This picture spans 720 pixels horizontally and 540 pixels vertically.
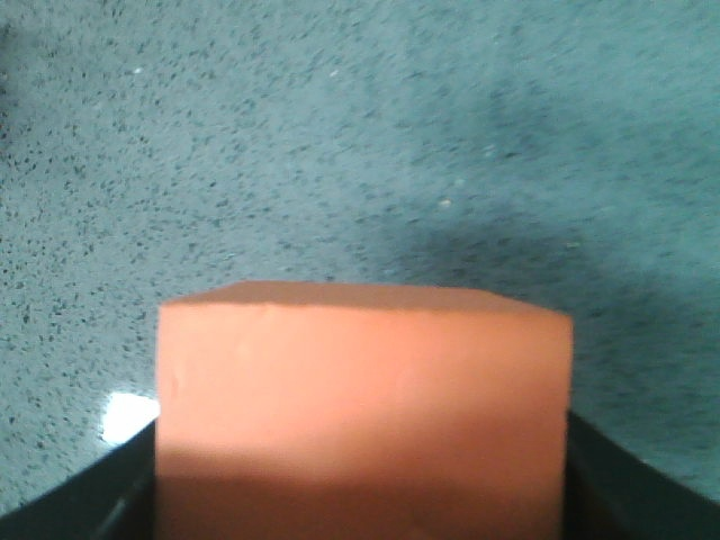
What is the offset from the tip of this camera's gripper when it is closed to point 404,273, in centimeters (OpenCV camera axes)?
(1.7, -2.5, 11.4)

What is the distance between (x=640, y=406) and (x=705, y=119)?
12.0 cm

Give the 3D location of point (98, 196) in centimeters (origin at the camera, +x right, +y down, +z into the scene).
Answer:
(-11.4, -2.7, 24.6)

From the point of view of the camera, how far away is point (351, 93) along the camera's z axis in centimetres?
24.2

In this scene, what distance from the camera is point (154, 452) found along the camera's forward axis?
80 mm

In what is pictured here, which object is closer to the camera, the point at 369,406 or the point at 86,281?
the point at 369,406

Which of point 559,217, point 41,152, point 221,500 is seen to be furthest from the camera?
point 41,152

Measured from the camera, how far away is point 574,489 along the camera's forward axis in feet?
0.24

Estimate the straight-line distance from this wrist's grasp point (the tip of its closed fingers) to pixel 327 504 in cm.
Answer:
4.3

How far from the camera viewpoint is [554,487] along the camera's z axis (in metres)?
0.07

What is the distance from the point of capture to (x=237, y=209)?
0.24 metres

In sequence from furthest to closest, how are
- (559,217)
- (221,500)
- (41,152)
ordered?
(41,152), (559,217), (221,500)

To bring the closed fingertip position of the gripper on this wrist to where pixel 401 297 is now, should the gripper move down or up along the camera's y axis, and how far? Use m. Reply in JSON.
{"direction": "up", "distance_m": 0.025}

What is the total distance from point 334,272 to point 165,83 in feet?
0.38

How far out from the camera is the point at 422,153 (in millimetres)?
236

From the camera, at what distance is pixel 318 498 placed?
7.4 centimetres

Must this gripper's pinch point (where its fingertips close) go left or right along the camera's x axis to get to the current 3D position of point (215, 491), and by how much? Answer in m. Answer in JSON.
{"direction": "left", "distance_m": 0.022}

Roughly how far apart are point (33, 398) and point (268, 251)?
11.8cm

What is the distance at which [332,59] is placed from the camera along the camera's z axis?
245 mm

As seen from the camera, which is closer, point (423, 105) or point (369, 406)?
point (369, 406)

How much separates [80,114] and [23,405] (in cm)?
12.9

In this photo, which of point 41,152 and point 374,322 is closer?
point 374,322

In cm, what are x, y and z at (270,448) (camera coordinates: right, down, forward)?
(-1.2, 2.6, 7.5)

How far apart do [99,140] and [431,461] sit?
22.8 cm

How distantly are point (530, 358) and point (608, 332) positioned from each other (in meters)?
0.16

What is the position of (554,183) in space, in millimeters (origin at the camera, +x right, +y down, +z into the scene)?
(82, -30, 230)

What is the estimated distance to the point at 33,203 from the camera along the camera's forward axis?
24.8cm
